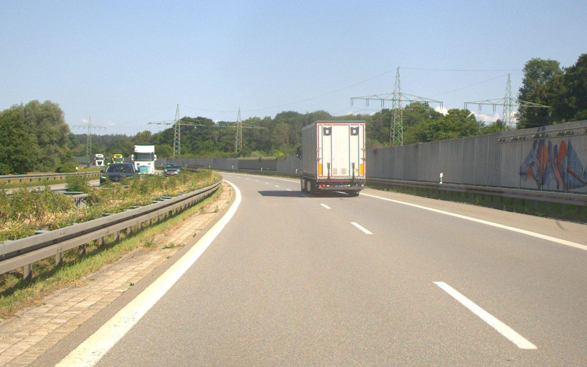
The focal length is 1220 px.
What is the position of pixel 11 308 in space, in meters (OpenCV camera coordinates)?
(-2.83, 1.25, 12.27)

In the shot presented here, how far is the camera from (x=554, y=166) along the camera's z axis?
48417mm

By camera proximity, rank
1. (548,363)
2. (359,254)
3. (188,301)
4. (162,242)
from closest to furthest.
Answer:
(548,363)
(188,301)
(359,254)
(162,242)

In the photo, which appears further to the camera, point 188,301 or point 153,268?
point 153,268

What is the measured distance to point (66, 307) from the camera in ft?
43.7

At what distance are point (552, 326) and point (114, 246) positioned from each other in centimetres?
1056

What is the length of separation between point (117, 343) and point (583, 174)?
35237 mm

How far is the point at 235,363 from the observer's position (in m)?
9.42

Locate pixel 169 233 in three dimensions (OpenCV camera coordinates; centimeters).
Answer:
(-275, 111, 2695)

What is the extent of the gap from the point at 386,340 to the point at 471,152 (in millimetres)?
57491

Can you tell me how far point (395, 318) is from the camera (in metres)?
12.2

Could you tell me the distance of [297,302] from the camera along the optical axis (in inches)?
541

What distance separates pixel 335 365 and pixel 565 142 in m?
38.7

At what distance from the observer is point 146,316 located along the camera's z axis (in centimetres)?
1243

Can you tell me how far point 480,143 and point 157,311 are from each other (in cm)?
5292

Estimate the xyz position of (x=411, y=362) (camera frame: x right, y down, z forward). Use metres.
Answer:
(0.92, 1.38, 9.43)

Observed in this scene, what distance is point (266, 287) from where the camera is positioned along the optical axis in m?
15.3

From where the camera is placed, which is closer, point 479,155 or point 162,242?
point 162,242

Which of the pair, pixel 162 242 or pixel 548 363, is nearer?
pixel 548 363

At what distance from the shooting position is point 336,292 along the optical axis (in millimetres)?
14620

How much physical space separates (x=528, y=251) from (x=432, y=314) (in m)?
9.44

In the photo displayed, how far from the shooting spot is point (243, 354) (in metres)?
9.88

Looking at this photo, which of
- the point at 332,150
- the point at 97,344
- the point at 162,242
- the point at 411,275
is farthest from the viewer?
the point at 332,150
